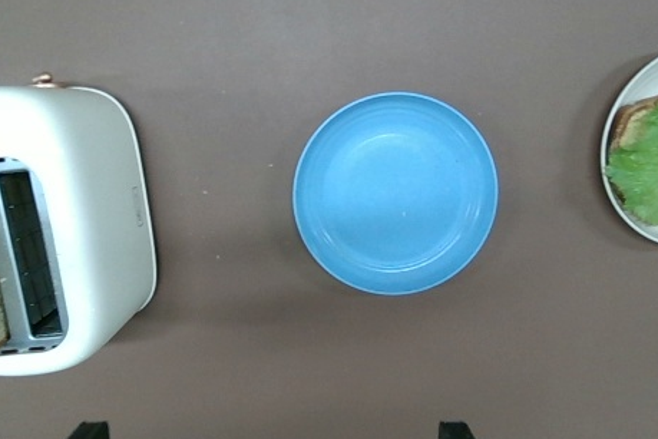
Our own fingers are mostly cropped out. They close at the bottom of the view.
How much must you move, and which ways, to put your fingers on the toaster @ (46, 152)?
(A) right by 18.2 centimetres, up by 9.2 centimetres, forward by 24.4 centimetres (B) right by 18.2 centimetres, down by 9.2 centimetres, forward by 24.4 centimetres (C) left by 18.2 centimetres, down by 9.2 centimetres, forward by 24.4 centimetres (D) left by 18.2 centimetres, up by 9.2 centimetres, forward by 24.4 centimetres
D
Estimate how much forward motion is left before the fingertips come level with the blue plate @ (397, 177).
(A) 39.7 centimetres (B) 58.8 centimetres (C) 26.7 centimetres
A
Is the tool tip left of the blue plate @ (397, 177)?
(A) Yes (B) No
A
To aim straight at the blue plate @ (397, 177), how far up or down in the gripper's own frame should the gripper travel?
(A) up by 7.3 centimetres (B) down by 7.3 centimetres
A
